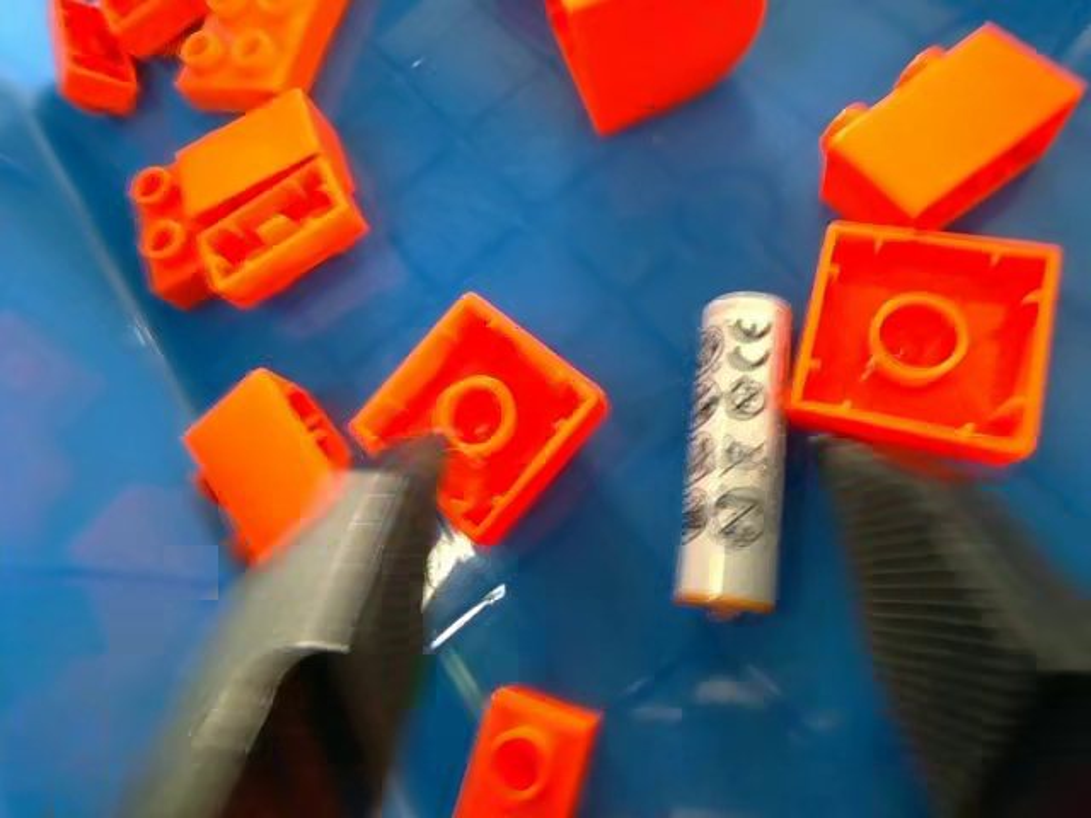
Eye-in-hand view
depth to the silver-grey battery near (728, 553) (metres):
0.102
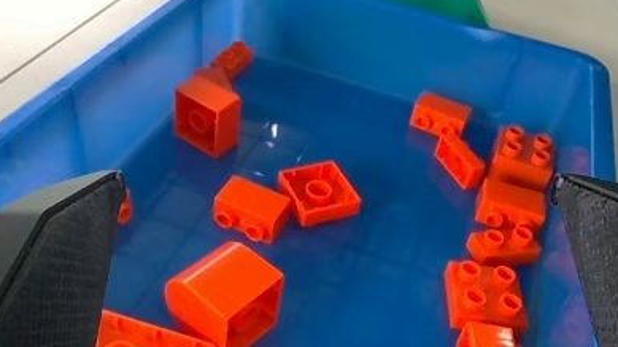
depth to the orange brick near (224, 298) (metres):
0.214
